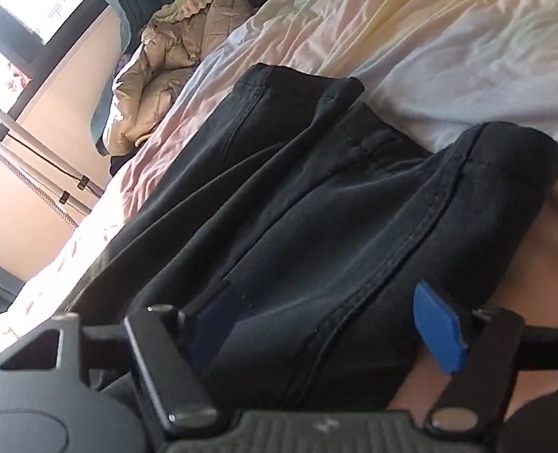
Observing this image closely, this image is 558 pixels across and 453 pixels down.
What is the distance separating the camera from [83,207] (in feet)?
5.149

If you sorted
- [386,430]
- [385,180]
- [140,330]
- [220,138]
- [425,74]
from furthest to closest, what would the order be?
[220,138] → [425,74] → [385,180] → [140,330] → [386,430]

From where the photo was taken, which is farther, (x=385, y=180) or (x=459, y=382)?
(x=385, y=180)

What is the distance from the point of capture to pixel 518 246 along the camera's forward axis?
7.37 inches

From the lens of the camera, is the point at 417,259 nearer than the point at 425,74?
Yes

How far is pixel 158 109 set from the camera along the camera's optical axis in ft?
3.950

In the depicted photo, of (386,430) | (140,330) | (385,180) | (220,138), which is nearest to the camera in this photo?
(386,430)

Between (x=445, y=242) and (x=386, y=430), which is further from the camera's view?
(x=445, y=242)

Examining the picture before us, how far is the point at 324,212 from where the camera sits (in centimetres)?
26.4

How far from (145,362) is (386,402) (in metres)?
0.141

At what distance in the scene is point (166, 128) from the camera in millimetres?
637

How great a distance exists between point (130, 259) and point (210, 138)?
0.481 feet

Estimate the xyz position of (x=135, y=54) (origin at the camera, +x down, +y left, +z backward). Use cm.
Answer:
(-52.8, 46.0, -126.4)

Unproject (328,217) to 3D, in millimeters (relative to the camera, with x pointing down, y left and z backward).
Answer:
(-5, -29, -262)

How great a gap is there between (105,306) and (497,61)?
367 millimetres

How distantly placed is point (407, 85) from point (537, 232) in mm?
181

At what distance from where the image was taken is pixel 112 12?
1525 mm

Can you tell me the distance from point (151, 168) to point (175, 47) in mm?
770

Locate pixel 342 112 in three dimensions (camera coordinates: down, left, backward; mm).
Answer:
(-90, -49, -339)

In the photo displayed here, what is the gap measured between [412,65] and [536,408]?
329 millimetres

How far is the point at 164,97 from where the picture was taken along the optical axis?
3.906 feet

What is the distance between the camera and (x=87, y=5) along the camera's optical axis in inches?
60.05

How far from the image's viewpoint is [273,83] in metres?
0.398
